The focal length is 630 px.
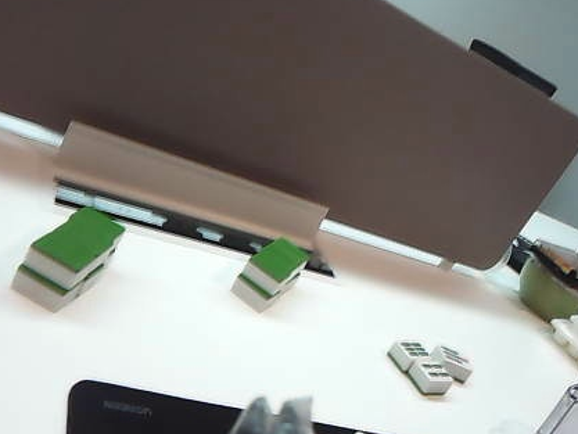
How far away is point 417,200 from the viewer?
3.315 ft

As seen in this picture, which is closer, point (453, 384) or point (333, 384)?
point (333, 384)

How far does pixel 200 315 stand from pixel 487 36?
3.18 metres

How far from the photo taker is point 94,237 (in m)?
0.58

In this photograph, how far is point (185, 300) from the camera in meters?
0.65

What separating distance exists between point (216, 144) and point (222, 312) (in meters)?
0.27

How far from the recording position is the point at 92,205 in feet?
2.38

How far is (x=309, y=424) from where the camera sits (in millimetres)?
543

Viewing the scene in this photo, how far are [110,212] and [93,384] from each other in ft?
0.92

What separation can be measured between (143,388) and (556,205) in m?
2.87

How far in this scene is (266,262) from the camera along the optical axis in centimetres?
70.9

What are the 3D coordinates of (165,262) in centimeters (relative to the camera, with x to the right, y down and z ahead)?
(-13.3, 4.9, 69.7)

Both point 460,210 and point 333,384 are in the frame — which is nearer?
point 333,384

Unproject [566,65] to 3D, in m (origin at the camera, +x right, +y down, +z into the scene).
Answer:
(1.396, -0.761, 3.062)

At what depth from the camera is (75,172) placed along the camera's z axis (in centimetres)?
76.6

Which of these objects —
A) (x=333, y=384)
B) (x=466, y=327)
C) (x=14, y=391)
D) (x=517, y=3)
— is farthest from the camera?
(x=517, y=3)

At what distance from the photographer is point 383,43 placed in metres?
0.83

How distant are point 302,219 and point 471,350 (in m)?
0.30

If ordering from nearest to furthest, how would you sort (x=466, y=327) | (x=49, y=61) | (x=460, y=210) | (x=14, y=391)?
(x=14, y=391), (x=49, y=61), (x=466, y=327), (x=460, y=210)

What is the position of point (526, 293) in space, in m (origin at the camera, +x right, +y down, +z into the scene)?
(0.453, 0.146, 1.189)

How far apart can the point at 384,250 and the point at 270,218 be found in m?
0.26

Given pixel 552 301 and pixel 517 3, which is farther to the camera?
pixel 517 3

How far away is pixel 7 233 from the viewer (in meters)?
0.60
